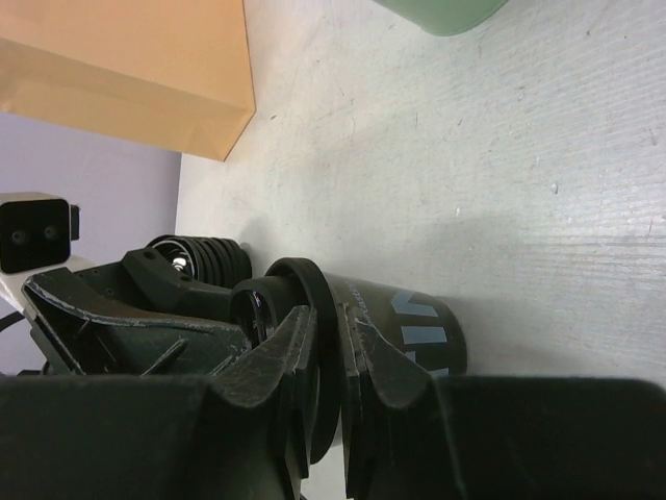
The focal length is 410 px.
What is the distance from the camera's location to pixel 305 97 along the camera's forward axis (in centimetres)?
38.9

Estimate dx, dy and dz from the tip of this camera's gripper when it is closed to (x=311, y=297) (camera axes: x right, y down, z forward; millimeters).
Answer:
(-4, 0, 7)

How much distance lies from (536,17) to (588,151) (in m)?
0.08

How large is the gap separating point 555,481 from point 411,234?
0.756ft

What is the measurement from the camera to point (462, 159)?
0.743 feet

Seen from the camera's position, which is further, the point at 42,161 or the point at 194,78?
the point at 42,161

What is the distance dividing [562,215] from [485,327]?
0.213 ft

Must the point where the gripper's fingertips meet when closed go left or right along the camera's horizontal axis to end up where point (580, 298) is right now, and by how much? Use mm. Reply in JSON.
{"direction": "right", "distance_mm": 106}

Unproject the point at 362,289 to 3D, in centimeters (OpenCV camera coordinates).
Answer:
(1.5, 1.8, 18.8)

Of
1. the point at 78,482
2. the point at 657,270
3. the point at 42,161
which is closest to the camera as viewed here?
the point at 78,482

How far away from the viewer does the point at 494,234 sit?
8.06 inches

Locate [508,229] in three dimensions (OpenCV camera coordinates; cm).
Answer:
(8.7, -0.9, 19.9)

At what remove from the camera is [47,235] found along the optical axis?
0.24 metres

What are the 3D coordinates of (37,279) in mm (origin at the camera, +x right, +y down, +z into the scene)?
(-147, 16, 204)

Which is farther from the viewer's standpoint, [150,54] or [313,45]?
[150,54]

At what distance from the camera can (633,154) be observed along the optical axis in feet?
0.52

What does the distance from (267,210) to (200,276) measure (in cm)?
9.9

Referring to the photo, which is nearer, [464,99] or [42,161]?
[464,99]

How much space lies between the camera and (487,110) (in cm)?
21.6

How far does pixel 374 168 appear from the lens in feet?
0.96

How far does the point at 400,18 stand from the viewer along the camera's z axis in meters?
0.28

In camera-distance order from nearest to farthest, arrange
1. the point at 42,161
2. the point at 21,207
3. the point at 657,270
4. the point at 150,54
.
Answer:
the point at 657,270
the point at 21,207
the point at 150,54
the point at 42,161

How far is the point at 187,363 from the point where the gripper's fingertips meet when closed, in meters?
0.09

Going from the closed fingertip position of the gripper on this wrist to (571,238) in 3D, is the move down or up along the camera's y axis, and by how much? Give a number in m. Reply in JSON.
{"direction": "up", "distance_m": 0.023}

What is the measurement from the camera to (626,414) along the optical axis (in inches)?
1.20

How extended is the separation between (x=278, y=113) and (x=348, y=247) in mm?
204

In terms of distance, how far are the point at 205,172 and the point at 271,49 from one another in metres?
0.24
